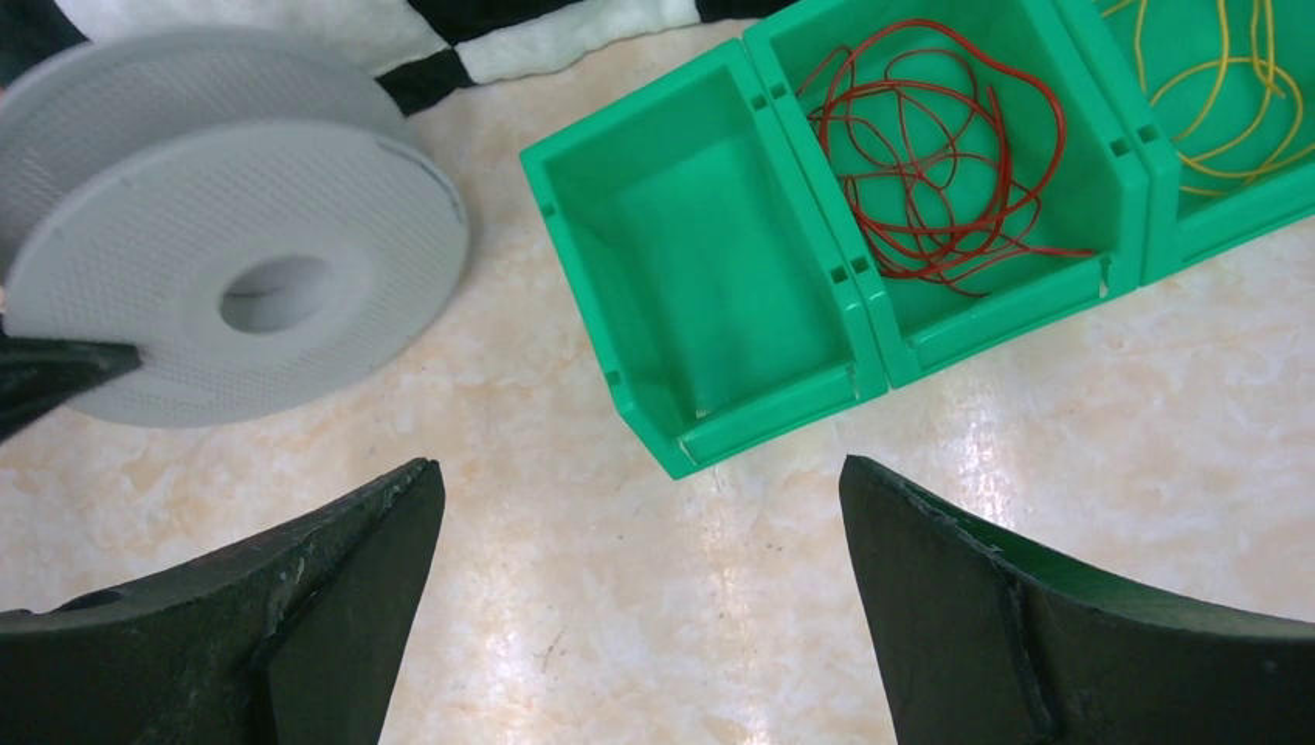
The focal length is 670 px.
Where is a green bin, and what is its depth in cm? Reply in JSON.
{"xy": [698, 297], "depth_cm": 38.7}
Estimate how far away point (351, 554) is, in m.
0.10
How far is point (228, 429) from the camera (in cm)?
46.3
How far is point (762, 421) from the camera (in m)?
0.34
